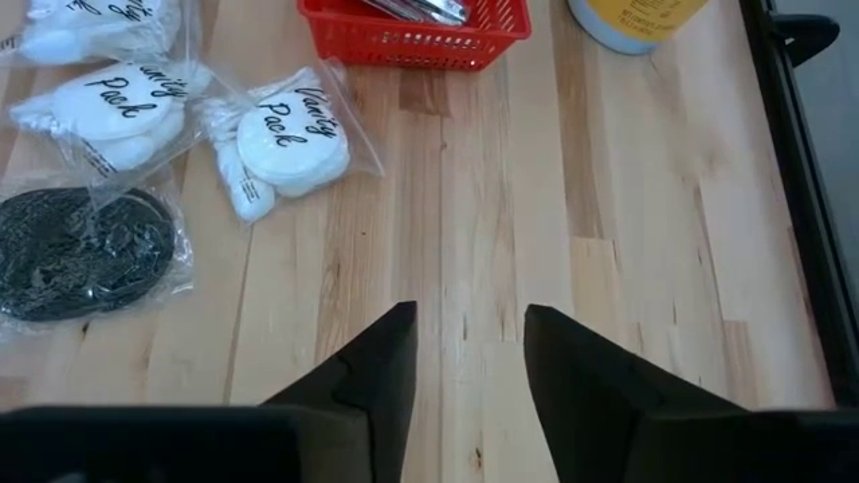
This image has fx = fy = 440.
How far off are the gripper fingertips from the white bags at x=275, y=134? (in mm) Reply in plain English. The distance separating the white bags at x=275, y=134 from the fingertips is 202 mm.
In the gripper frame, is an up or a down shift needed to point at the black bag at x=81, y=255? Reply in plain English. To aim directly at the black bag at x=81, y=255, the end effector must shift, in its own frame, down.
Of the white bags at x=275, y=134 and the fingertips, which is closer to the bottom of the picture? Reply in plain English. The fingertips are nearer the bottom of the picture than the white bags at x=275, y=134.
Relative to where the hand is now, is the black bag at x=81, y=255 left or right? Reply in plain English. Relative to the end effector, the black bag at x=81, y=255 falls on the left.
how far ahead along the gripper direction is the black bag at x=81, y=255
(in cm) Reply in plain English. Ignoring sideways offset, the black bag at x=81, y=255 is ahead of the fingertips along the gripper's pointing direction by 11.7 cm.
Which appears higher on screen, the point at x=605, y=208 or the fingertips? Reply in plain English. In the 2D image, the point at x=605, y=208 appears higher than the fingertips.
